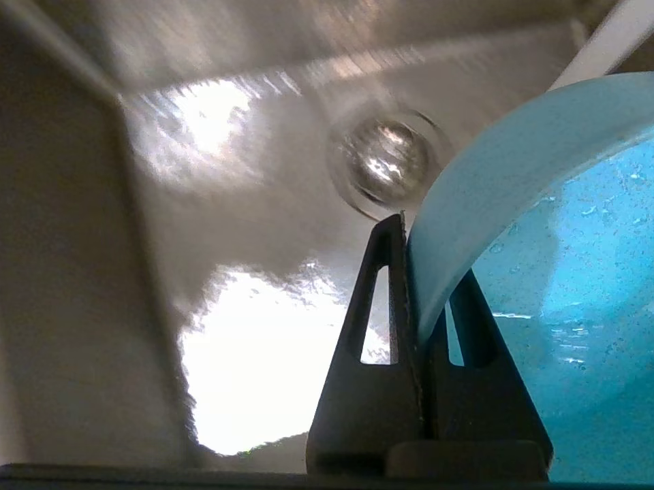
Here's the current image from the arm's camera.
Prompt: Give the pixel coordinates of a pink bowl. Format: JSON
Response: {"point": null}

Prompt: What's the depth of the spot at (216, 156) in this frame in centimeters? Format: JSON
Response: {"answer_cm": 43.4}

